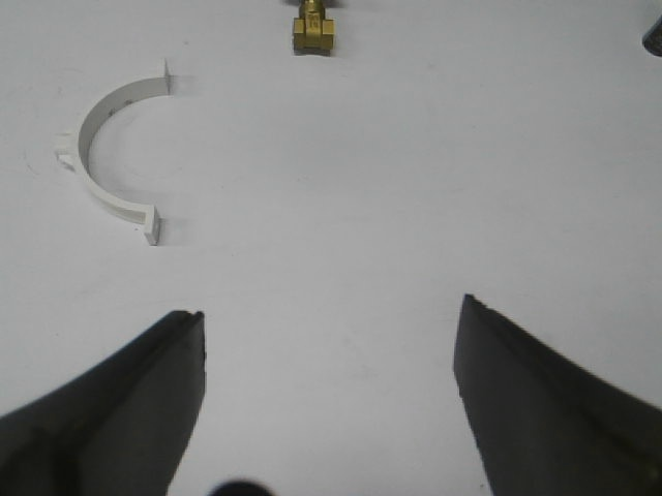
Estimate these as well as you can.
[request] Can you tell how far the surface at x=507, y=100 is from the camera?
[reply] about 437 mm
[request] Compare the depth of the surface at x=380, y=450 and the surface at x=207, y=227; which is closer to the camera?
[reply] the surface at x=380, y=450
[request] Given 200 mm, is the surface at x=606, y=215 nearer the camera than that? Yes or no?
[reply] no
